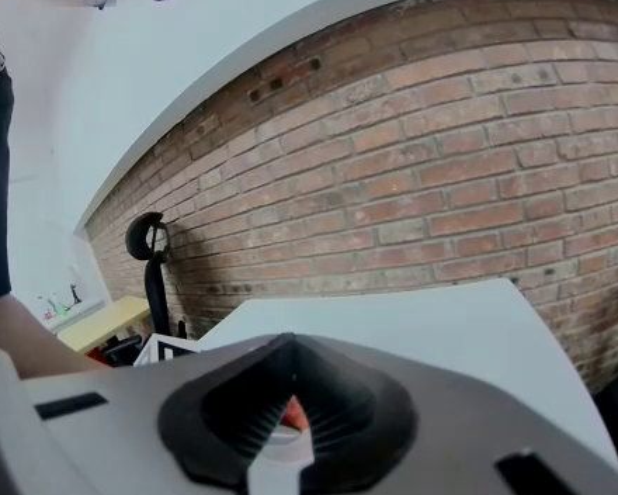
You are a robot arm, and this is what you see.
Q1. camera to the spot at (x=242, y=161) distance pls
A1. roughly 59.2 centimetres

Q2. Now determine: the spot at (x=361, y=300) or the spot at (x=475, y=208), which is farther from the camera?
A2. the spot at (x=361, y=300)

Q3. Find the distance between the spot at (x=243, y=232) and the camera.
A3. roughly 67.6 centimetres

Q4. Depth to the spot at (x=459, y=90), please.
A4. roughly 33.4 centimetres

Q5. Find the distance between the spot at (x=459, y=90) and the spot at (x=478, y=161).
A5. roughly 16.1 centimetres

